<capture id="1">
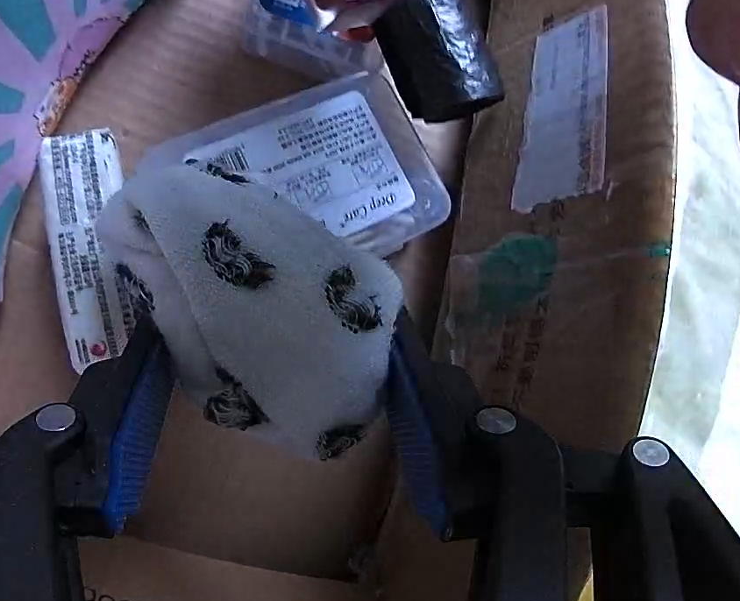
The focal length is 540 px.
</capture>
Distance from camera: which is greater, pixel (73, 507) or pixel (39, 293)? pixel (39, 293)
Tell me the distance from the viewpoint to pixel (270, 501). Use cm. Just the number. 19.7
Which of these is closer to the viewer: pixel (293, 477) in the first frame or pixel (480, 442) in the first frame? pixel (480, 442) in the first frame
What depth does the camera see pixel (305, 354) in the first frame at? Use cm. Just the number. 11.0
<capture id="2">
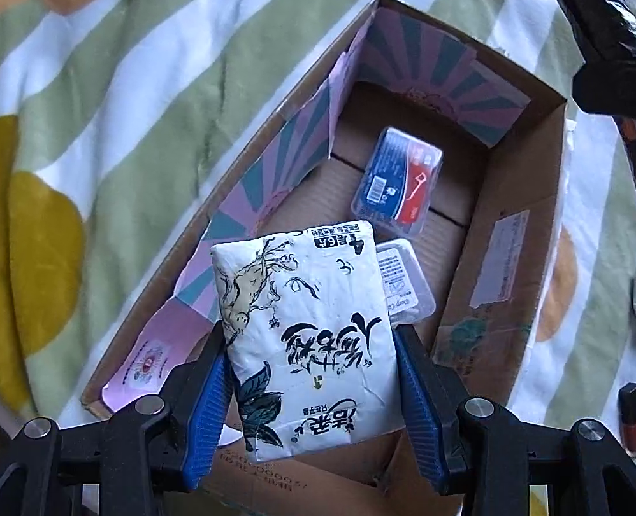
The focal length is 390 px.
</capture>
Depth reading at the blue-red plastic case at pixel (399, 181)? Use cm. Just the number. 27.3
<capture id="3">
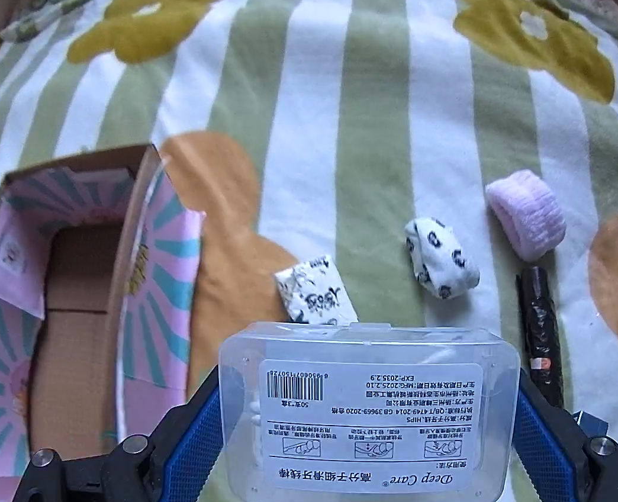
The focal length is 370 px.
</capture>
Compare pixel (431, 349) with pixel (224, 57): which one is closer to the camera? pixel (431, 349)
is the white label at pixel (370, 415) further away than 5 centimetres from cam yes
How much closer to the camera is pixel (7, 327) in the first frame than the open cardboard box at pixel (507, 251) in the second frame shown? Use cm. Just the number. 6.1
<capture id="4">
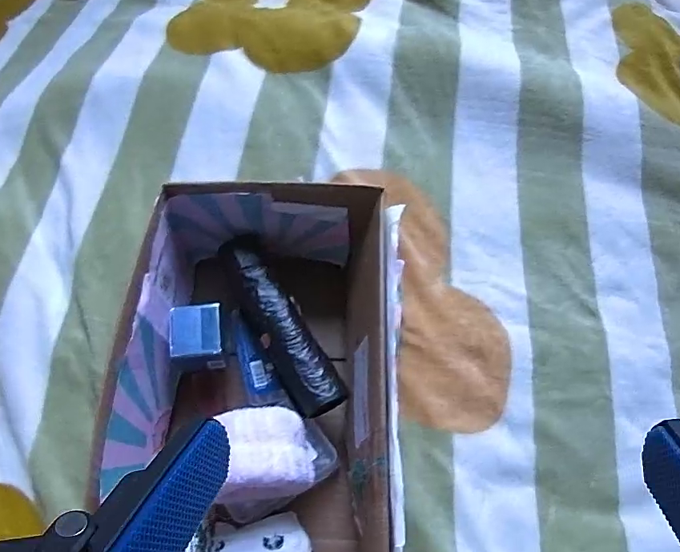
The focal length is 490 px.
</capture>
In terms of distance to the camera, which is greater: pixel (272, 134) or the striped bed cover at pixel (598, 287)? pixel (272, 134)
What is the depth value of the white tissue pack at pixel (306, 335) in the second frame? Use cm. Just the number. 10.3
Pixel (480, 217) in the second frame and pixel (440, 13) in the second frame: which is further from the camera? pixel (440, 13) in the second frame
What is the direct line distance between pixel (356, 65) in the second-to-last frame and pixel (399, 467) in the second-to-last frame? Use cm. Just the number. 33.1
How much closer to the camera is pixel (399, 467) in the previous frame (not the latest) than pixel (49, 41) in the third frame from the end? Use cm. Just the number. 23.9
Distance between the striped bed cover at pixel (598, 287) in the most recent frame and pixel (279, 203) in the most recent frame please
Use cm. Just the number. 30.4
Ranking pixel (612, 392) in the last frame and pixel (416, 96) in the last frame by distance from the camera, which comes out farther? pixel (416, 96) in the last frame
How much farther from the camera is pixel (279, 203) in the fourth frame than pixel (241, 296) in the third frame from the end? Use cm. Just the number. 29.2
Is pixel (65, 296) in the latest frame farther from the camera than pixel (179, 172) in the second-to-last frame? yes
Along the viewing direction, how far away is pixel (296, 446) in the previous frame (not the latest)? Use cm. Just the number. 8.1
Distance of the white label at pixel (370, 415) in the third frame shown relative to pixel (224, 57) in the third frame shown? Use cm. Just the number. 37.8
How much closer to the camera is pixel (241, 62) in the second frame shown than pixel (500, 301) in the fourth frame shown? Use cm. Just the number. 8.8
